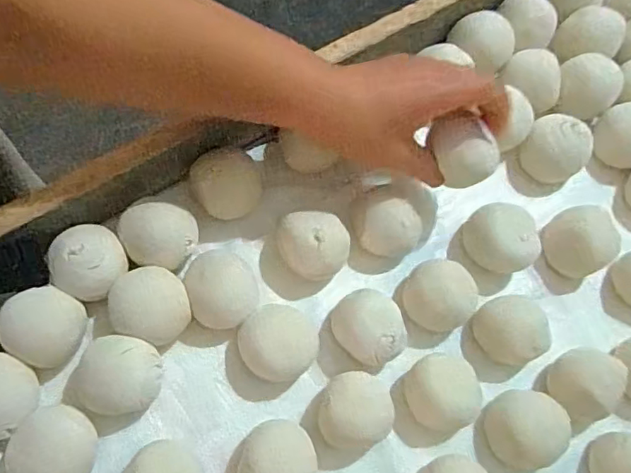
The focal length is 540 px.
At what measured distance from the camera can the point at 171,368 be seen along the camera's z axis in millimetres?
381

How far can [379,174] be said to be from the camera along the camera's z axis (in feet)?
1.498

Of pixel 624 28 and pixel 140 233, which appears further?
pixel 624 28

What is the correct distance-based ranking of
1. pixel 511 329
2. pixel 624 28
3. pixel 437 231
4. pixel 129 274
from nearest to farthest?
pixel 129 274
pixel 511 329
pixel 437 231
pixel 624 28

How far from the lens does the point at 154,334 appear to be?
0.363 metres

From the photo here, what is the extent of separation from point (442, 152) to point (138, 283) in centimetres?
23.8

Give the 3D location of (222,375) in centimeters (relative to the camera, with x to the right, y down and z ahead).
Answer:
(-7.0, 10.4, 38.7)

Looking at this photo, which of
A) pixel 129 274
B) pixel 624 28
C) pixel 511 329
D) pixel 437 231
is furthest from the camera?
pixel 624 28

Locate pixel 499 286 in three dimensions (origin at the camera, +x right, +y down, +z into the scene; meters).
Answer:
(0.151, 0.044, 0.461)

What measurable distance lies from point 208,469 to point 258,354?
0.290 feet

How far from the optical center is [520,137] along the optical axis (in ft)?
1.602

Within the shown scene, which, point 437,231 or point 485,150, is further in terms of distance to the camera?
point 437,231

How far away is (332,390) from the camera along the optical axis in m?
0.374

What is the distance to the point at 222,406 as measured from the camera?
0.378 m

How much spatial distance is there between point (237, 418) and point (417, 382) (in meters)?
0.134

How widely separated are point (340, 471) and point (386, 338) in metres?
0.105

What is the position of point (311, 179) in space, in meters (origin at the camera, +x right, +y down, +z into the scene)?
(-0.005, -0.046, 0.451)

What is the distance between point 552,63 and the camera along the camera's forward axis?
0.507m

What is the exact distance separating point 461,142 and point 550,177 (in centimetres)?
13.4

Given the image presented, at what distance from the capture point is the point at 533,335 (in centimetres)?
41.1

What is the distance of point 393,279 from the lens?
447 mm

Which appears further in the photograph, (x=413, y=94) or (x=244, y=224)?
(x=244, y=224)

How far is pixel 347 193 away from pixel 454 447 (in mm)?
214
